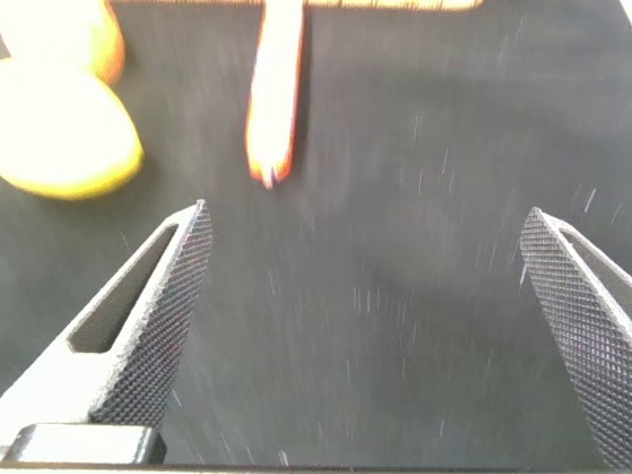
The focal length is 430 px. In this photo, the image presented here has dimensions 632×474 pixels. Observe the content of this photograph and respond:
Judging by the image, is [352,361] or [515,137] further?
[515,137]

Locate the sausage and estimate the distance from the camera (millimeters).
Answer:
(274, 91), 289 millimeters

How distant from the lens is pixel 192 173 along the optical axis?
0.277 meters

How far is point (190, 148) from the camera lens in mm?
286

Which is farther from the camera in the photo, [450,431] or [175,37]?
[175,37]

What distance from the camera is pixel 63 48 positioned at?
0.296 m

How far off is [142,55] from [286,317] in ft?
0.759

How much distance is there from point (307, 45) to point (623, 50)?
9.57 inches

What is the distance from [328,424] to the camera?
20.7cm

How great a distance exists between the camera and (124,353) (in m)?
0.081

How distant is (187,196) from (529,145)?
0.225 m

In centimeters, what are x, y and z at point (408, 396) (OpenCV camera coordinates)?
(4.7, 8.0, 21.1)

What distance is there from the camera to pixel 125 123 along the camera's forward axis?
0.266m

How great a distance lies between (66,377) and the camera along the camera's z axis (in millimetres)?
76

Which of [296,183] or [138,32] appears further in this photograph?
[138,32]

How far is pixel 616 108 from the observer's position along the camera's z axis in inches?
11.43

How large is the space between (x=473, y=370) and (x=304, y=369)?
86 millimetres

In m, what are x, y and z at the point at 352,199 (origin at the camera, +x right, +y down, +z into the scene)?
(0.023, -0.023, 0.264)
